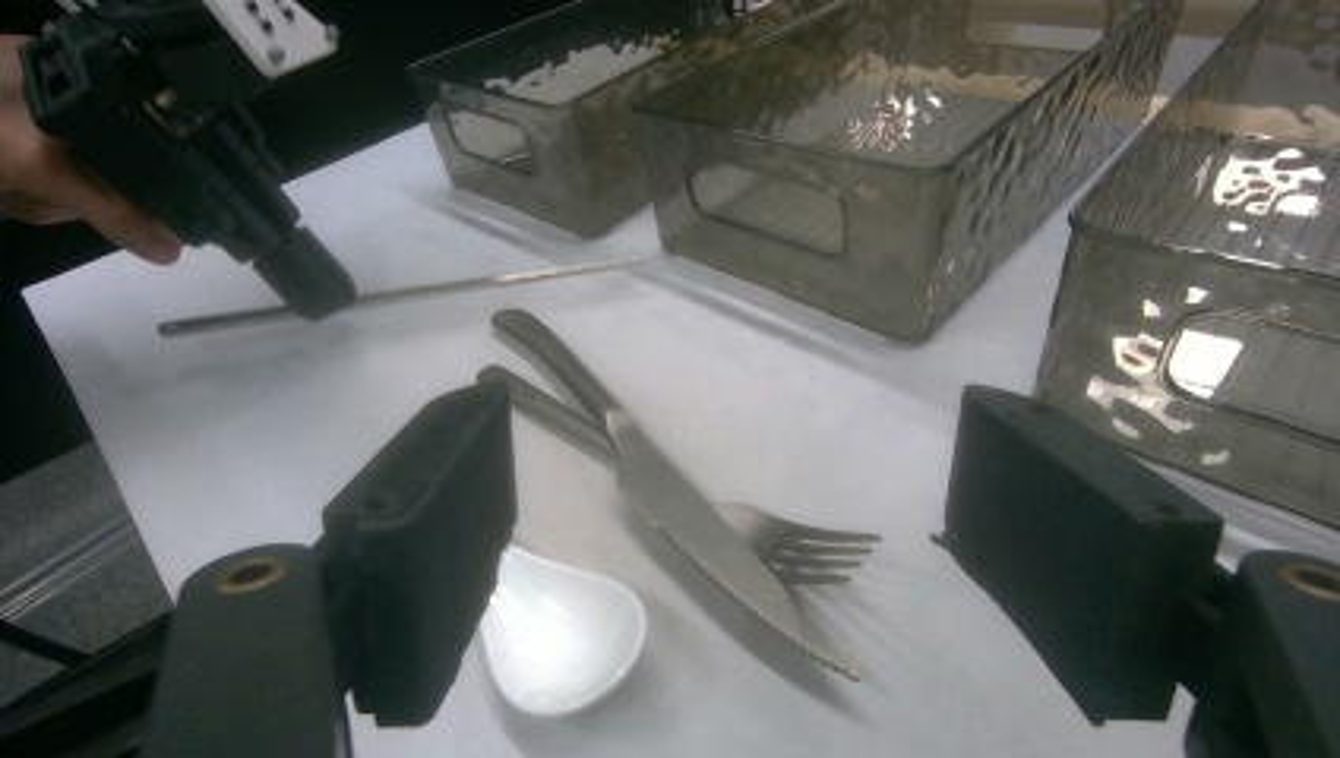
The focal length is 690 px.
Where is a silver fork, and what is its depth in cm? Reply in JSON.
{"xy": [810, 557], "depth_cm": 21.3}
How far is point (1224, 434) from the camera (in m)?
0.197
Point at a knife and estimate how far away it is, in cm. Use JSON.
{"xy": [658, 487], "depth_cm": 23.1}
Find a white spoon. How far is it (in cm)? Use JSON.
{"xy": [564, 617], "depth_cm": 20.9}
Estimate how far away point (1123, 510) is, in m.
0.069
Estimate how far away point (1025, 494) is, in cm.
8.4
